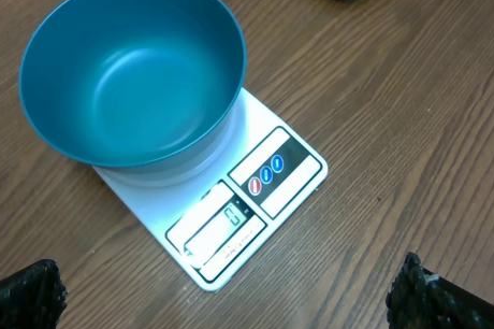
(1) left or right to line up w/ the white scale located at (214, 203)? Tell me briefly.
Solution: Left for the white scale.
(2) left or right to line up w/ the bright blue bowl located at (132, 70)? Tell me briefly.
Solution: Left for the bright blue bowl.
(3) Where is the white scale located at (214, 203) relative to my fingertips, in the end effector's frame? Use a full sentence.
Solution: The gripper should go 16 millimetres left, 94 millimetres down and 178 millimetres forward.
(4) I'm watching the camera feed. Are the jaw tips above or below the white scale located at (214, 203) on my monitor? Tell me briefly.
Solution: The jaw tips appear below the white scale located at (214, 203) in the photo.
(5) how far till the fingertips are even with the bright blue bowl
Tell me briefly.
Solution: 256 millimetres forward.
